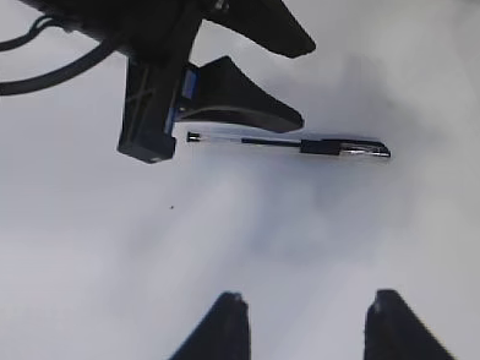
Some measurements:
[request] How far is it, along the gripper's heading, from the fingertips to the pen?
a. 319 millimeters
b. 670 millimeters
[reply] a
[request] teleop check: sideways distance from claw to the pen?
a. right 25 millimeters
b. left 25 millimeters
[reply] a
